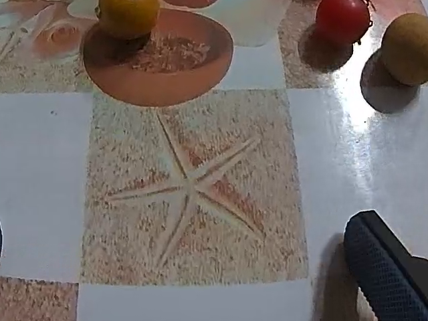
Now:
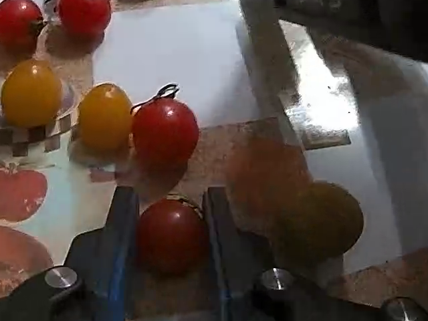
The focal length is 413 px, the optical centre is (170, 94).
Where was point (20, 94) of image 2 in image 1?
out of view
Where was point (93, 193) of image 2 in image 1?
out of view
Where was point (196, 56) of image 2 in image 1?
out of view
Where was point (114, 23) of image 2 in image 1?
out of view
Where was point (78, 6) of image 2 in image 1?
out of view
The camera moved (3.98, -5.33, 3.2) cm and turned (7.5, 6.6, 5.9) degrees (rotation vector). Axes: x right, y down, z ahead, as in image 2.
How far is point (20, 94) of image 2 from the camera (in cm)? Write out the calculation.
Match in image 1: out of view, so can't triangulate
Estimated depth ≈ 13.2 cm
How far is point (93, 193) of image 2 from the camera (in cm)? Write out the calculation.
Match in image 1: out of view, so can't triangulate
Estimated depth ≈ 13.0 cm
